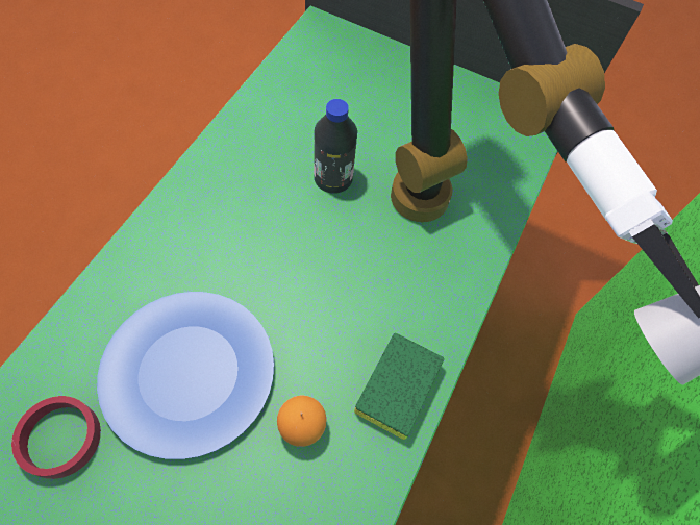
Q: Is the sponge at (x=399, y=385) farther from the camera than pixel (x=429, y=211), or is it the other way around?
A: Pixel (x=429, y=211).
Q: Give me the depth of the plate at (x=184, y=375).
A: Around 74.3 cm.
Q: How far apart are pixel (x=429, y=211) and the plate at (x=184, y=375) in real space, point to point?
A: Around 41.1 cm.
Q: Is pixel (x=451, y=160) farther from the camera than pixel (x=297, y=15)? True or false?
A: False.
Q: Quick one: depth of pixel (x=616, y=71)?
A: Around 196.9 cm.
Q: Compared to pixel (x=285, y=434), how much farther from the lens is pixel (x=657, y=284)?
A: Around 34.7 cm.
